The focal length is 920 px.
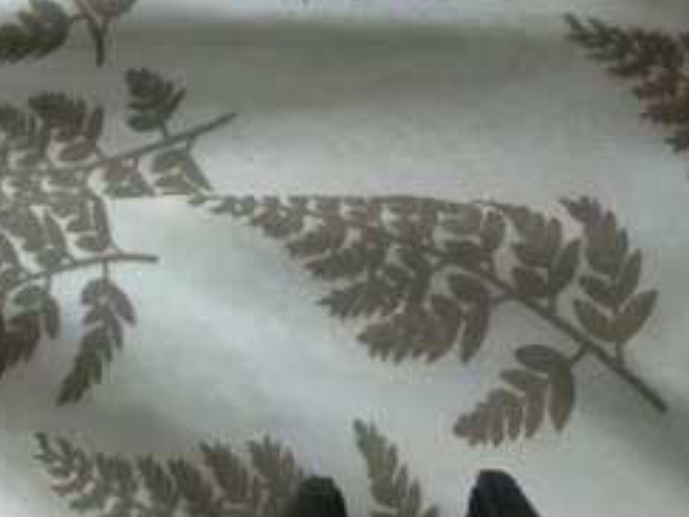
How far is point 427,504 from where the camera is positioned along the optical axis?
0.170 meters

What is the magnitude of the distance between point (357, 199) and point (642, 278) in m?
0.052

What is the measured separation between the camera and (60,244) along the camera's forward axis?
19.1 cm

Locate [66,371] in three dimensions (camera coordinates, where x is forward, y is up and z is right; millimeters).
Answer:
(195, -23, -57)

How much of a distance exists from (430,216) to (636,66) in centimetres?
4.3

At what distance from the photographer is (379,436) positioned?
0.172 m

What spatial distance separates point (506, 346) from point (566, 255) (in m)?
0.019

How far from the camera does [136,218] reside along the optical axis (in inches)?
7.19

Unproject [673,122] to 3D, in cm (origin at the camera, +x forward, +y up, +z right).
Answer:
(14.2, 2.2, 5.3)

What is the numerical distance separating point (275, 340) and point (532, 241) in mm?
54

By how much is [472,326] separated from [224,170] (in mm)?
54

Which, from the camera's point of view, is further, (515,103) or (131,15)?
(131,15)

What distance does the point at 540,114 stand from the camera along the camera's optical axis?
0.489ft

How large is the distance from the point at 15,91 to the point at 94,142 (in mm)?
22

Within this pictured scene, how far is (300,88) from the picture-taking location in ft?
0.537

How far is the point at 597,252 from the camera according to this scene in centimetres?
15.1

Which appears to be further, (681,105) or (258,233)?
(258,233)

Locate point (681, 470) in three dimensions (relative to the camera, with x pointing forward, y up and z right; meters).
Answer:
(0.150, -0.035, 0.056)

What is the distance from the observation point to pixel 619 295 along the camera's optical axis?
15.1 cm

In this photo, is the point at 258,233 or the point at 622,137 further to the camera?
the point at 258,233

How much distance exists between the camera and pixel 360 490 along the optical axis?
0.176 meters
